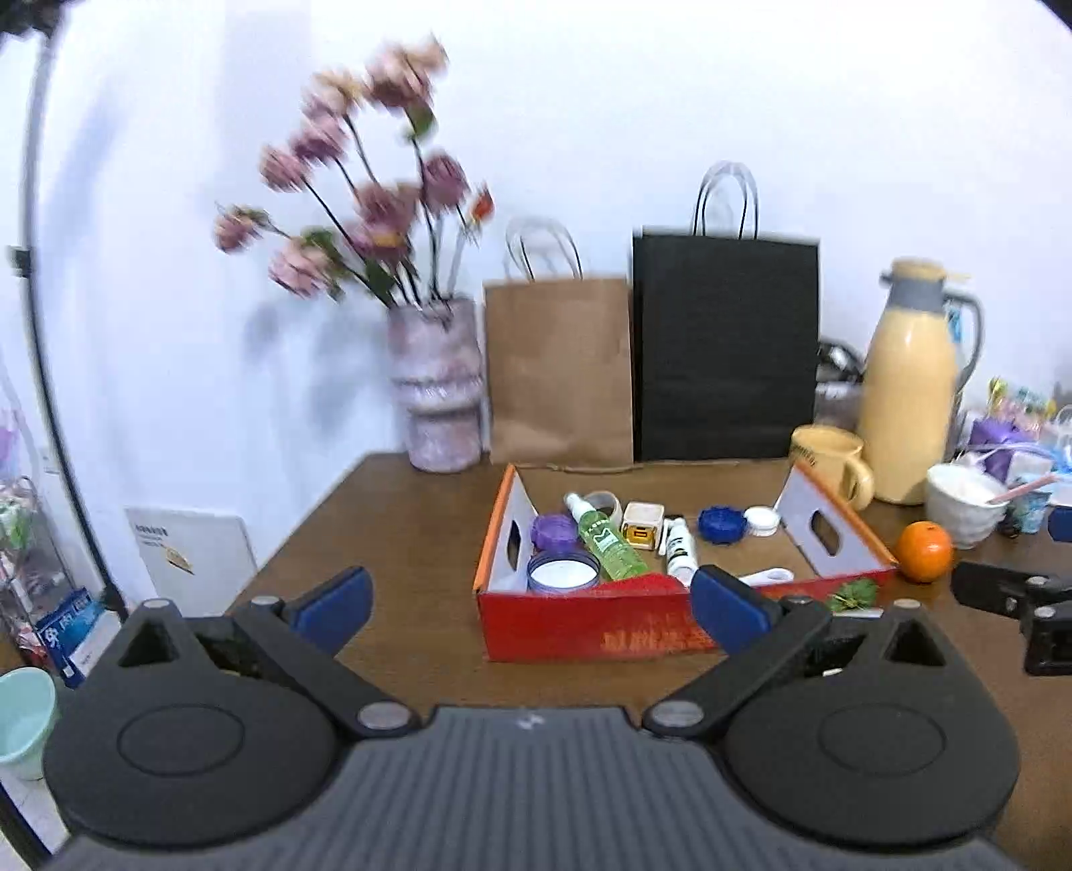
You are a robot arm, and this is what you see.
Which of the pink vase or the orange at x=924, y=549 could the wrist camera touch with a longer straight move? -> the pink vase
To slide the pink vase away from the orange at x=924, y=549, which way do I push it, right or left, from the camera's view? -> left
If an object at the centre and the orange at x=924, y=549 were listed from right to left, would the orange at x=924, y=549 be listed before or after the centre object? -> before
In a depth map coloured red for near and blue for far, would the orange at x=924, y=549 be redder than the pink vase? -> yes
